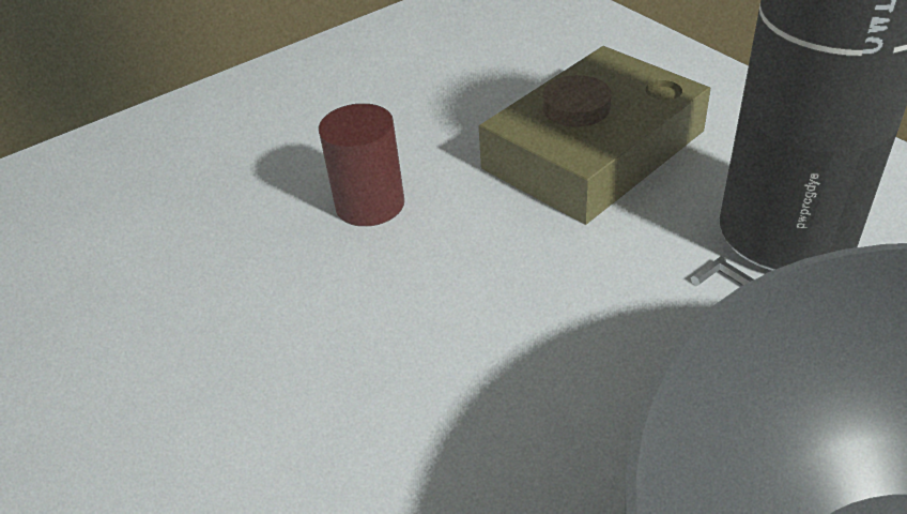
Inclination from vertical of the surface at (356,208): 0 deg
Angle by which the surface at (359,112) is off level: 0 deg
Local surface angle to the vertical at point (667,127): 1 deg
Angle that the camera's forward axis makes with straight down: 47 deg
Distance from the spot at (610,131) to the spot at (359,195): 11 cm
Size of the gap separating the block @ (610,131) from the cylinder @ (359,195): 4 cm
